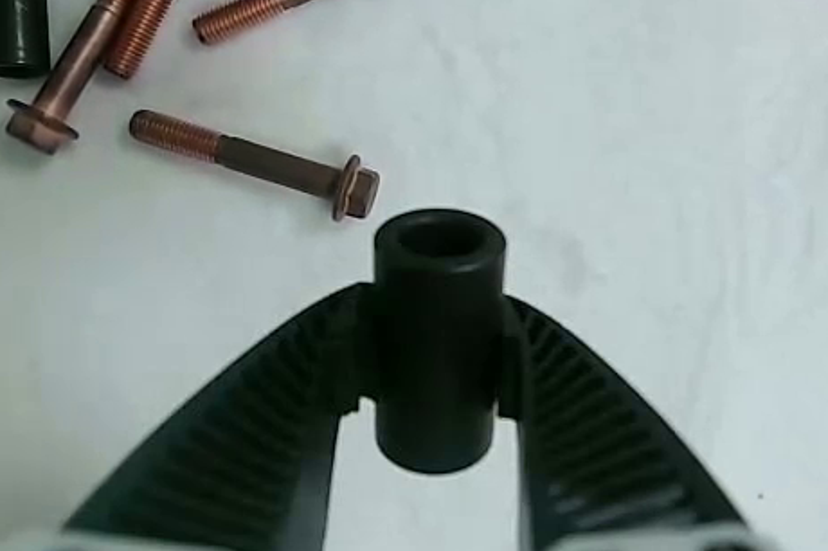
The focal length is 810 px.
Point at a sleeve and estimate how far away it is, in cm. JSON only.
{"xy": [440, 310], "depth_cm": 12.6}
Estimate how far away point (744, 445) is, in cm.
25.1
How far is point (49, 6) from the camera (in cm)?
24.5
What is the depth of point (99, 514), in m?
0.086
